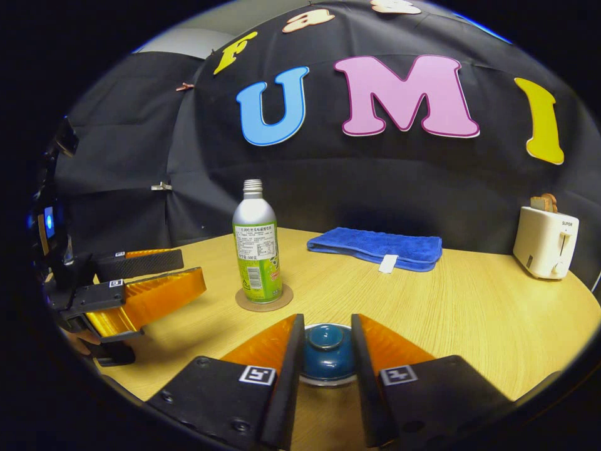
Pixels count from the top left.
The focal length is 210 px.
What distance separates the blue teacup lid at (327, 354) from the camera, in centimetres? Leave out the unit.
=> 10.5
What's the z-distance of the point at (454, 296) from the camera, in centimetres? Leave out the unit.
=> 24.6
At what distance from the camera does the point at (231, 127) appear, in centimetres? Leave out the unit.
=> 74.2
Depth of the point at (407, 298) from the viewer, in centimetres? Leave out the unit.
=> 27.6
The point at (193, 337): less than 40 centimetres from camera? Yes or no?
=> yes
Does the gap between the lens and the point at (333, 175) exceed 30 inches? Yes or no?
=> no
